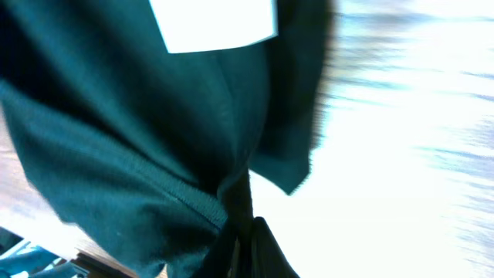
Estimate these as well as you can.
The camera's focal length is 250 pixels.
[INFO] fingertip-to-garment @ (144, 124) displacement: 7.0 centimetres left, 0.7 centimetres up, 9.0 centimetres forward
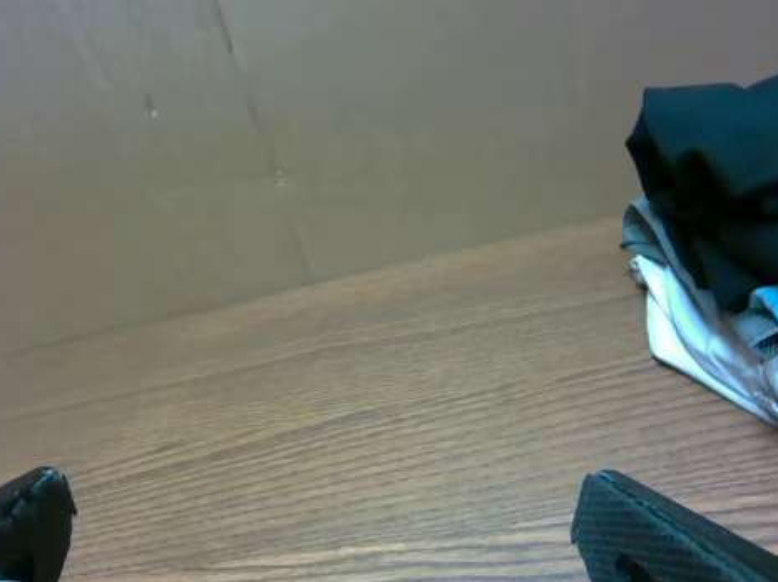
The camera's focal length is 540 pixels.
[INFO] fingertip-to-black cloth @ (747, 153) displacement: 19.4 centimetres right, 3.0 centimetres up, 18.3 centimetres forward
